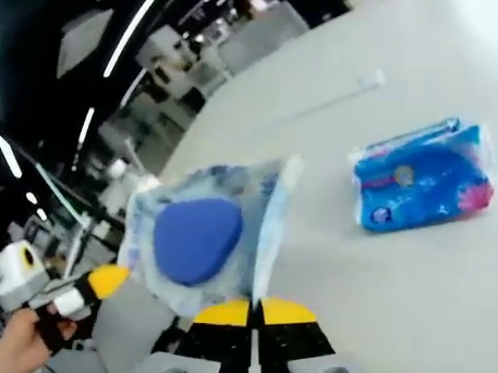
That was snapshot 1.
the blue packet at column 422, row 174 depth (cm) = 16
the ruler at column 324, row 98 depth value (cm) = 37
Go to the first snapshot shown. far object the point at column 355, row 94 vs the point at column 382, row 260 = point at column 355, row 94
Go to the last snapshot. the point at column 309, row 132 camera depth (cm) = 34
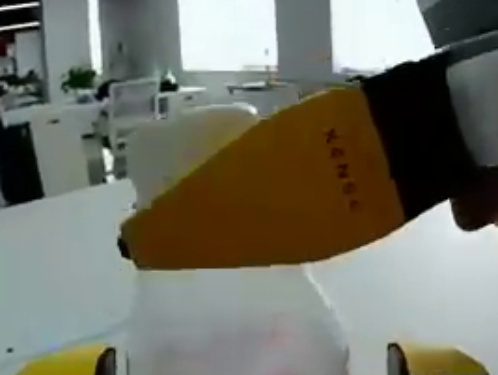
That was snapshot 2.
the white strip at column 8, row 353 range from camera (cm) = 39
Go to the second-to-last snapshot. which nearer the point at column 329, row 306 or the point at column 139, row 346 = point at column 329, row 306
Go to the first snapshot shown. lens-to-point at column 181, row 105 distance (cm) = 401
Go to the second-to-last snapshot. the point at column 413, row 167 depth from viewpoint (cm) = 17
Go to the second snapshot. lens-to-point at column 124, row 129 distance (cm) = 322
